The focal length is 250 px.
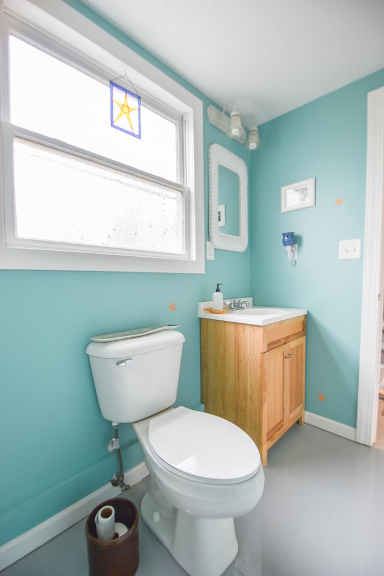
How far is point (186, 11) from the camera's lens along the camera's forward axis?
1133mm

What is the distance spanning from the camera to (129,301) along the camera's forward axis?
129 centimetres

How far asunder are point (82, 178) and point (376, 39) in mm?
1677

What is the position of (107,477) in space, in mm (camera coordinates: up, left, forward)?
(-912, 408, 1180)

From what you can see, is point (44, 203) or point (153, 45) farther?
point (153, 45)

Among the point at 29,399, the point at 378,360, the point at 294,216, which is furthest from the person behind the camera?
the point at 294,216

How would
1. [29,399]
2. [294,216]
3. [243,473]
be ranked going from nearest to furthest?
[243,473] < [29,399] < [294,216]

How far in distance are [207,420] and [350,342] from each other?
1.15 metres

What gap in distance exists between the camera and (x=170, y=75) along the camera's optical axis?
147 centimetres

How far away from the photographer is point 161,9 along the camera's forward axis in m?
1.12

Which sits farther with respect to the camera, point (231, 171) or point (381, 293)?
point (231, 171)

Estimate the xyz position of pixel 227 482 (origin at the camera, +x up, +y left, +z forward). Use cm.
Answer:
(-59, -11, 75)

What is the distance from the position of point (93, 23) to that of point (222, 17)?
60 centimetres

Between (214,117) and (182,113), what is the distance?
241 millimetres

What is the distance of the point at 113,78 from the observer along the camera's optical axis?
131cm

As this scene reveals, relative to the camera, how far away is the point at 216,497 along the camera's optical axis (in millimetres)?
750

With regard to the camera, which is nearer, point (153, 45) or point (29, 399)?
point (29, 399)

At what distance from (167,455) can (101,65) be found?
1803mm

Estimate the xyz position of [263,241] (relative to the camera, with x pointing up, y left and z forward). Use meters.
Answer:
(0.39, -0.59, 2.04)

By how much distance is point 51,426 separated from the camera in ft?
3.36

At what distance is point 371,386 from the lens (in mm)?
1536

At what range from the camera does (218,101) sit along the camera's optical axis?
174cm

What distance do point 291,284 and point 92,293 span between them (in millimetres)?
1443
